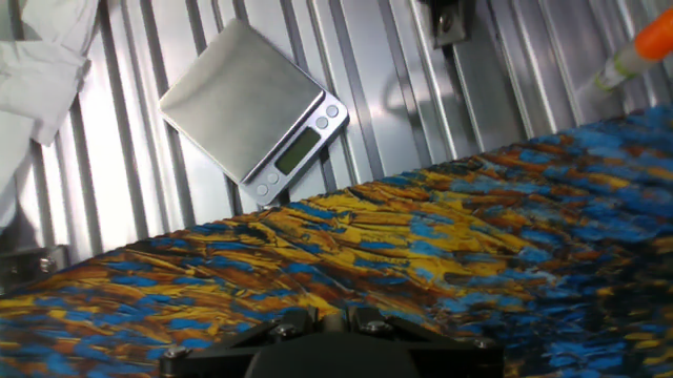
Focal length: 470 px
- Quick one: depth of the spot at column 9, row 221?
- The camera is 15.5 inches from the spot at column 9, row 221.
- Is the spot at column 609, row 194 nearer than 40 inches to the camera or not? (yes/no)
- Yes.
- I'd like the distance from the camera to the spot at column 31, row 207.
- 15.7 inches from the camera.
